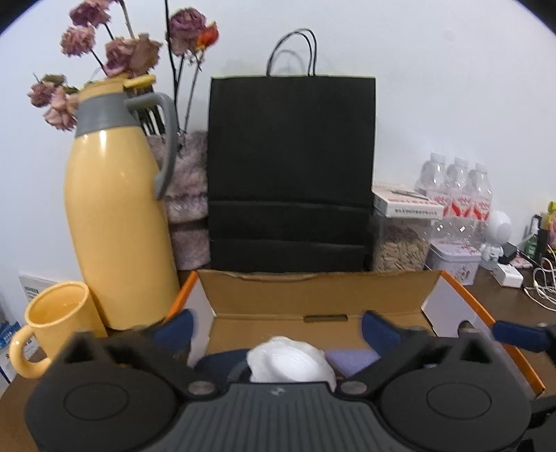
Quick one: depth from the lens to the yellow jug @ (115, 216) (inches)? The scene depth at the yellow jug @ (115, 216) is 9.5 inches.
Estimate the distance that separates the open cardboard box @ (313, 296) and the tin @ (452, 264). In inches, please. The distance of the open cardboard box @ (313, 296) from the tin @ (452, 264) is about 10.6 inches.
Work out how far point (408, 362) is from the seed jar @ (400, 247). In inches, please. Between point (408, 362) and the seed jar @ (400, 247), the distance is 14.0 inches.
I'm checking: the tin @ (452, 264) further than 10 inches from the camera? yes
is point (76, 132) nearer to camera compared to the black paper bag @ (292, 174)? yes
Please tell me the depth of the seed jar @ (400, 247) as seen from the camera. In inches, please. The camera sees the seed jar @ (400, 247) at a depth of 15.3 inches.
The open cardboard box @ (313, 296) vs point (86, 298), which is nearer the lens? The nearer to the camera, of the open cardboard box @ (313, 296) and point (86, 298), is point (86, 298).
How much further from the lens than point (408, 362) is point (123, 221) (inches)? Taking point (408, 362) as the reference, point (123, 221) is farther away by 7.0 inches.
